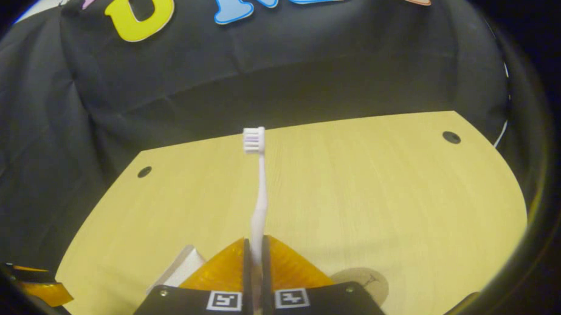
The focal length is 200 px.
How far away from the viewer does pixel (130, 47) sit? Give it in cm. 43.8 centimetres
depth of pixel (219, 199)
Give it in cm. 37.8 centimetres
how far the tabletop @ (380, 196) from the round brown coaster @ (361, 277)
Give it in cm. 15.9 centimetres
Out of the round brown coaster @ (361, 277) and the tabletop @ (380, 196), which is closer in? the round brown coaster
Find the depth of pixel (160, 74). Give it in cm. 52.5 centimetres
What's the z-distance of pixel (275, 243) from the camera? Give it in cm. 12.6 centimetres
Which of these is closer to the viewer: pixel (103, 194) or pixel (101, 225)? pixel (101, 225)
